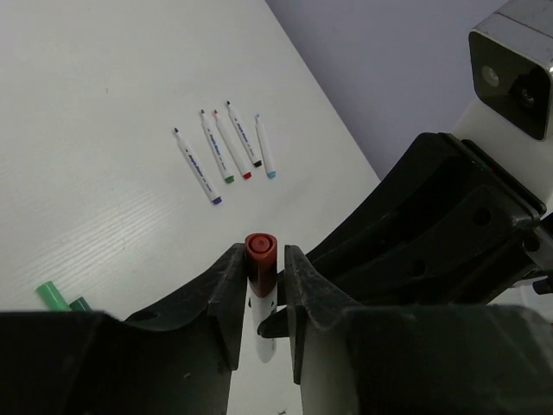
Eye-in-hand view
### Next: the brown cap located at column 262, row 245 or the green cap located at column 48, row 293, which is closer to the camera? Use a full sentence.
Measured from the camera, the closer of the brown cap located at column 262, row 245 and the green cap located at column 48, row 293 is the brown cap.

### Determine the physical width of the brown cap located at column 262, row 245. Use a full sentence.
The brown cap located at column 262, row 245 measures 0.5 inches across.

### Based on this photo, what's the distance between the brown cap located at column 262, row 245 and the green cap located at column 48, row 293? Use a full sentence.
The Euclidean distance from the brown cap located at column 262, row 245 to the green cap located at column 48, row 293 measures 9.9 inches.

